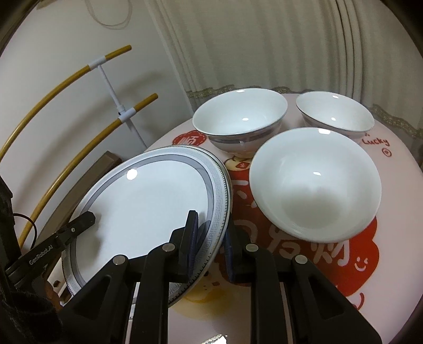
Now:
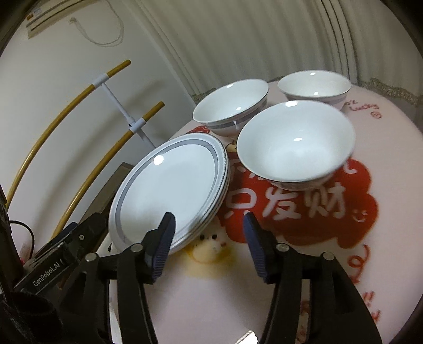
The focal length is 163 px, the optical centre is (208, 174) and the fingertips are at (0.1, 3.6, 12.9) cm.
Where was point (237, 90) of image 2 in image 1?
[247, 99]
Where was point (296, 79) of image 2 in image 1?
[316, 99]
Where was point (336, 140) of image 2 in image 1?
[359, 185]
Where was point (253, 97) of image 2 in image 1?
[267, 112]
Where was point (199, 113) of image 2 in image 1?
[199, 118]
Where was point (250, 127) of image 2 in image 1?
[268, 150]
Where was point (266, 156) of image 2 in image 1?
[278, 189]
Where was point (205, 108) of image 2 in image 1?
[207, 114]
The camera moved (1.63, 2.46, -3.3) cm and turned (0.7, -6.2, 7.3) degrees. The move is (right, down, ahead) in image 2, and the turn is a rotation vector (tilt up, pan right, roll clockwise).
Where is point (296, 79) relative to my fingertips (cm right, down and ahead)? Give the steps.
Match in image 1: (316, 99)
Lens distortion: significant, but it mostly cancels in the depth
Without the rotation = (316, 99) rotated by (-0.7, 6.2, -7.3) degrees = (331, 80)
Parallax in x = 331 - 296 = 35 px
Pixels from centre = 331 - 208 = 123 px
Depth = (focal length * move right - pixels from centre * move ahead) / parallax = (163 * 1.63 - 123 * (-3.3)) / 35 = (265.69 - (-405.9)) / 35 = 671.59 / 35 = 19.2 cm
Right of the camera: about 13.5 cm
Down from the camera: about -14.6 cm
From the fingertips = (right, down, depth) - fingertips = (13.5, -14.6, 19.2) - (0.1, 3.6, 12.9) = (13.4, -18.2, 6.3) cm
Between the fingers? no
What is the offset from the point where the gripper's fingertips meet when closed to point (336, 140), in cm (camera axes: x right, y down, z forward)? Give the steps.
Match in image 1: (359, 185)
Lens distortion: too large to triangulate
Estimated depth: about 11.3 cm
Right of the camera: about 11.8 cm
Down from the camera: about -3.2 cm
From the fingertips = (right, down, depth) - fingertips = (11.8, -3.2, 11.3) - (0.1, 3.6, 12.9) = (11.7, -6.8, -1.6) cm
Between the fingers? no
